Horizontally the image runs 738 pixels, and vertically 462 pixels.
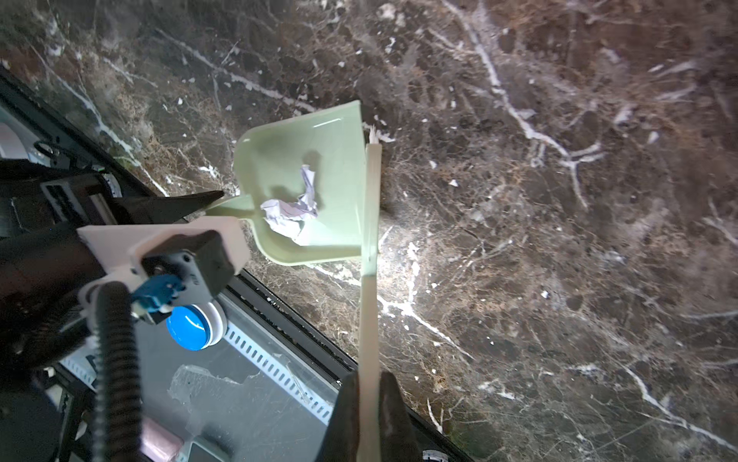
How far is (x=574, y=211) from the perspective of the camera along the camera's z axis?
0.823 feet

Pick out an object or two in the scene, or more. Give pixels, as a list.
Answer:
- brush (370, 208)

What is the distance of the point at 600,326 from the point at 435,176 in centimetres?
23.0

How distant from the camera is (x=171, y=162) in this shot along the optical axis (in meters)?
0.35

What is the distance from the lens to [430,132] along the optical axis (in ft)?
0.86

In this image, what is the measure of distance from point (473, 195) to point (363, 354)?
0.720ft

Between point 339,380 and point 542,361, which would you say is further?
point 339,380

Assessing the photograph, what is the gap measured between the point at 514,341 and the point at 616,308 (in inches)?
4.04

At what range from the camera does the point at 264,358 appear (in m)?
0.40

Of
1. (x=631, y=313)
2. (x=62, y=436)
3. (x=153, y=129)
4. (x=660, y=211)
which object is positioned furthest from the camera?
(x=62, y=436)

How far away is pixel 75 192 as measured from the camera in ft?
0.51

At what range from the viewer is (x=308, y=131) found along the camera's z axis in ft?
0.79

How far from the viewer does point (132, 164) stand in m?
0.37

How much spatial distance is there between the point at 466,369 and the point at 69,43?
64.0 cm

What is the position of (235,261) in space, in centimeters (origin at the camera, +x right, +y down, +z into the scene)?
(-8.1, 1.3, 16.0)

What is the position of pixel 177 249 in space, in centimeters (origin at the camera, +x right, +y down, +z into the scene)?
(-9.7, 0.5, 13.2)

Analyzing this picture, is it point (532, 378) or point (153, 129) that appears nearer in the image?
point (532, 378)

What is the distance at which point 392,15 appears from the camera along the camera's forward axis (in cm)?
24.2
